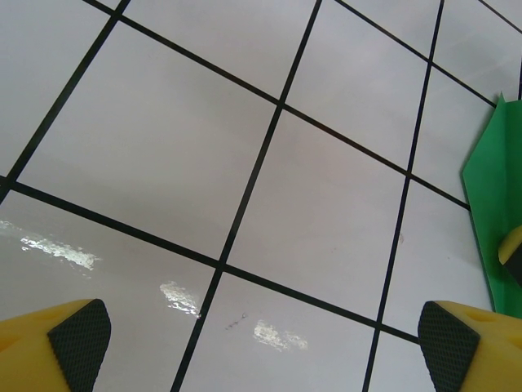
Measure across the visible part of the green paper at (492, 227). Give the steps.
True size: about 14.4 cm
Endpoints: (492, 116), (492, 299)
Apparent size = 299 - 116 = 183 px
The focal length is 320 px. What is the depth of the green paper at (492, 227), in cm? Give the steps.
Depth = focal length * true size / apparent size = 320 * 14.4 / 183 = 25.2 cm
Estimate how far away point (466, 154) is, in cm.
24.1
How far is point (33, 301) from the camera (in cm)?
13.1
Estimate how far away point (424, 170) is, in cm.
22.3
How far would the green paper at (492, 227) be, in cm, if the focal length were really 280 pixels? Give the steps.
Depth = focal length * true size / apparent size = 280 * 14.4 / 183 = 22.0 cm
